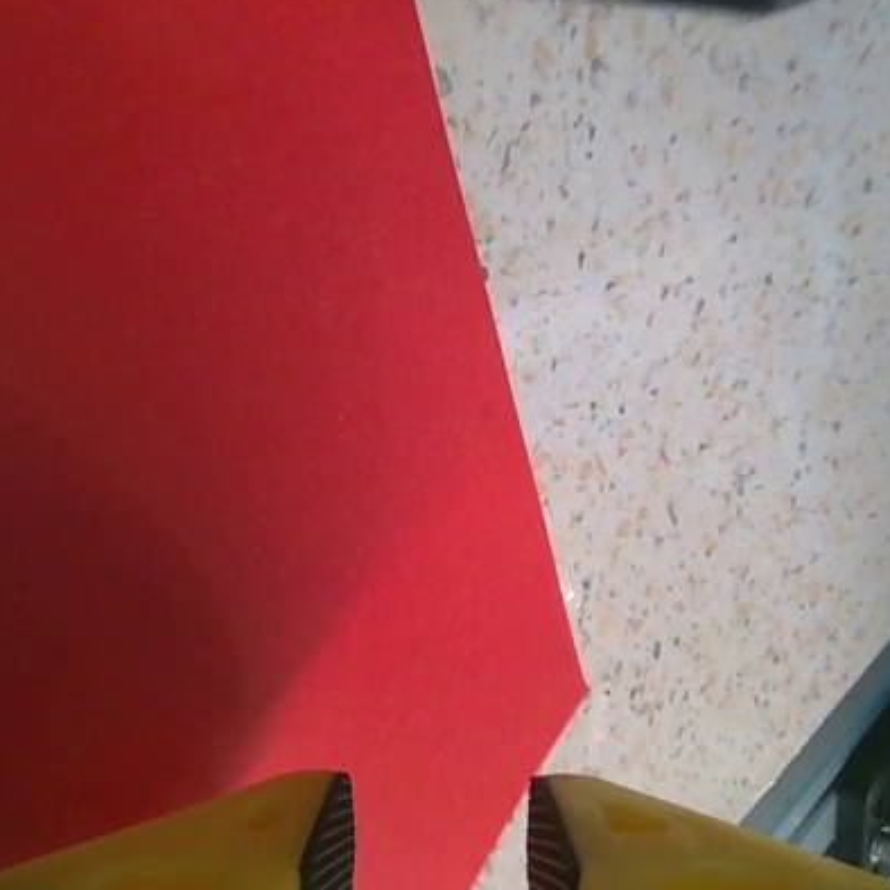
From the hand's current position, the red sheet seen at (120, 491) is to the left.
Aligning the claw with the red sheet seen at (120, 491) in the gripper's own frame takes 3.5 cm left and 3.0 cm up.
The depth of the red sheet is 9.5 cm.
